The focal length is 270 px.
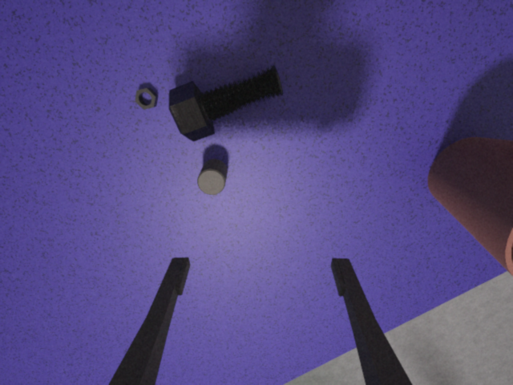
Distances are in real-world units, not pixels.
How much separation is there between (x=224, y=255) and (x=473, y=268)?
0.247 meters

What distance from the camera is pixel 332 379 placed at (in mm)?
1823

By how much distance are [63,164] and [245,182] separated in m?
0.140

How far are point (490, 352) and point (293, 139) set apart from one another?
8.027ft

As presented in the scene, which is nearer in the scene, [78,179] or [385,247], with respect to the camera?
[78,179]

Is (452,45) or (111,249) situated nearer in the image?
(452,45)

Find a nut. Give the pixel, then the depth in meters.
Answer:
(140, 100), 0.185 meters

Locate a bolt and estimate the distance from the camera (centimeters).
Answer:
(218, 103), 17.1 centimeters

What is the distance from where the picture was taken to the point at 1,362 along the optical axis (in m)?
0.296

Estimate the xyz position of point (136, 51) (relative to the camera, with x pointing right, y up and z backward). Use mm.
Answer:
(-79, 93, -176)

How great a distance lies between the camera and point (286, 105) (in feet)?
0.635

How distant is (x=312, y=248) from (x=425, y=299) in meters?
0.144

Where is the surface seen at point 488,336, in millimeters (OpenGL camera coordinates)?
(1480, -917, -1699)

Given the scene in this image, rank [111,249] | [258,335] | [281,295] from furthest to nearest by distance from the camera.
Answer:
[258,335] → [281,295] → [111,249]

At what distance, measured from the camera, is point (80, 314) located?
0.271m

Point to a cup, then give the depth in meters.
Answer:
(479, 191), 0.164 meters

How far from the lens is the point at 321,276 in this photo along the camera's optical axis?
261 millimetres

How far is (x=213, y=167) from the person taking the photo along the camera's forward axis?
0.189 m

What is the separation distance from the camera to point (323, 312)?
28.2 cm

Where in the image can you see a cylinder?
(212,176)

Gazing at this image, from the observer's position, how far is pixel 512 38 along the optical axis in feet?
0.593
